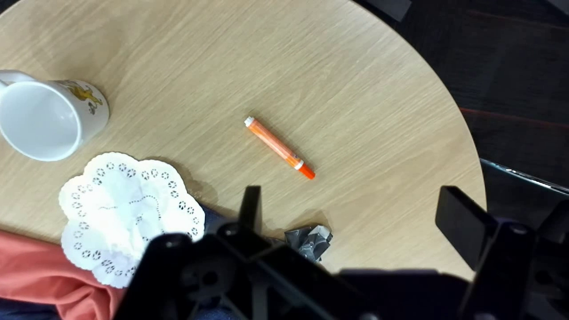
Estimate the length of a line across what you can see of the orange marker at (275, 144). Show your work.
Actual span: about 13.2 cm
Opposite edges: (246, 119), (313, 178)
Span in the image = sqrt((313 - 246)^2 + (178 - 119)^2) = 89 px
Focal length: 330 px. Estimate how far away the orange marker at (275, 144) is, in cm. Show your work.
Depth = focal length * actual span / span in the image = 330 * 13.2 / 89 = 48.9 cm
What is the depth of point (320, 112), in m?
0.467
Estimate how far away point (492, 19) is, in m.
1.173
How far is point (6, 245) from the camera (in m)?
0.531
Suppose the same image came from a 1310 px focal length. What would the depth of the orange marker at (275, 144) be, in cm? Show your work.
Depth = focal length * actual span / span in the image = 1310 * 13.2 / 89 = 194.3 cm
